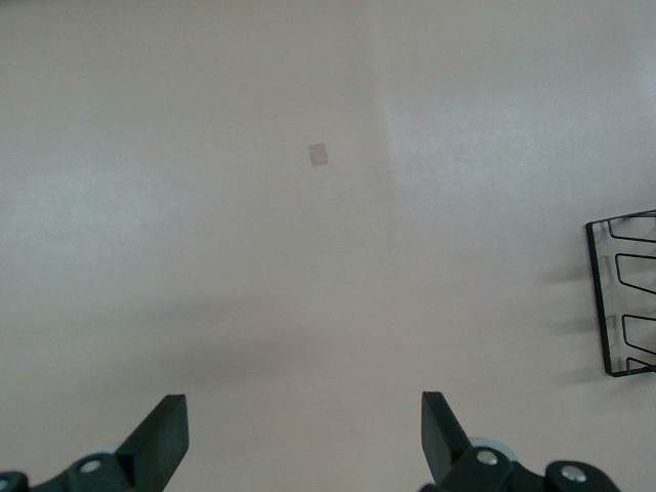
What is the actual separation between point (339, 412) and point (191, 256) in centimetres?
31.2

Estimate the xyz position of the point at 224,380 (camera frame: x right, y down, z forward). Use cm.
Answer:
(-15.5, 19.1, 57.9)

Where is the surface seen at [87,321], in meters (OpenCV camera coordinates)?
(-0.354, 0.103, 0.573)

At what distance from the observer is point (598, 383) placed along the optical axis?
1.884ft

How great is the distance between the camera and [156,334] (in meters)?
0.57

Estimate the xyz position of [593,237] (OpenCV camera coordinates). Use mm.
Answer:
(370, -19, 555)

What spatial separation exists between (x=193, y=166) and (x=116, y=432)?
41.0 cm

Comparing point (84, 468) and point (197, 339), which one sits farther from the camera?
point (197, 339)

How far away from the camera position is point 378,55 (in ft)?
1.76

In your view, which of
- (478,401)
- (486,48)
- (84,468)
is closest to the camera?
(84,468)

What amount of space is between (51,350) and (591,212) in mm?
802

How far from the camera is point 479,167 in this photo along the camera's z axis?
1.803 feet

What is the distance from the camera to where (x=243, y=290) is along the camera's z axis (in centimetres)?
56.7

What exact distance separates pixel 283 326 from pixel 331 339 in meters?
0.07

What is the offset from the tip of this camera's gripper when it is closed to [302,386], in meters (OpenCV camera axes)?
(-0.031, 0.137, 0.414)

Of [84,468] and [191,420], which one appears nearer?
[84,468]

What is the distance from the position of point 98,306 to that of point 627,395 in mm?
780

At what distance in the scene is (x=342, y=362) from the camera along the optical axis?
0.57 m

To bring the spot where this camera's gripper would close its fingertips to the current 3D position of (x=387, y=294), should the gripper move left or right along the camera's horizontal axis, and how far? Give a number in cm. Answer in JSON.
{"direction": "right", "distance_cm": 9.1}

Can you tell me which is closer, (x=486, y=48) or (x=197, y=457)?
(x=486, y=48)

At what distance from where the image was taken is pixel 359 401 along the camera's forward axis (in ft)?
1.90

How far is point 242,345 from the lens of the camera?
0.57m

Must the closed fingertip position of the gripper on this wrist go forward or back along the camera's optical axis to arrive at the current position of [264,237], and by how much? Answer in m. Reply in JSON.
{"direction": "forward", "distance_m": 0.396}

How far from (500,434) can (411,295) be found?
0.813ft

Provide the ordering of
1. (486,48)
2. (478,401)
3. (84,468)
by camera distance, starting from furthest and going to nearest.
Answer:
(478,401) > (486,48) > (84,468)

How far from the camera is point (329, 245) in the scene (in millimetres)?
561

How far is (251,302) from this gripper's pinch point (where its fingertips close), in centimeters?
41.8
